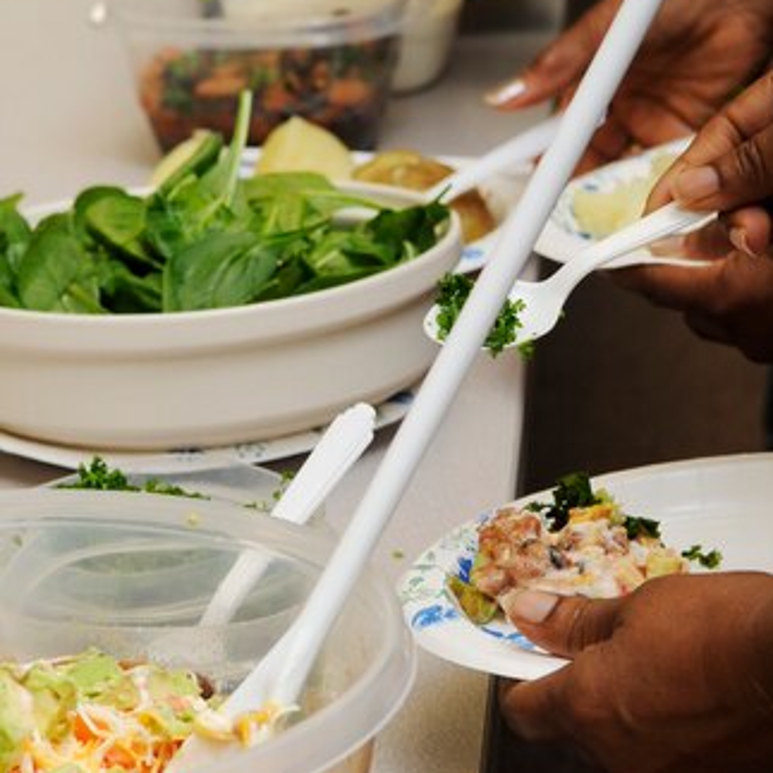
est. distance the clear plastic container at 264,41 to point 508,542: 0.48 m
distance from camera to the clear plastic container at 264,41: 1.60 m
estimated 3D distance, point 506,599 to point 745,8: 0.56 m
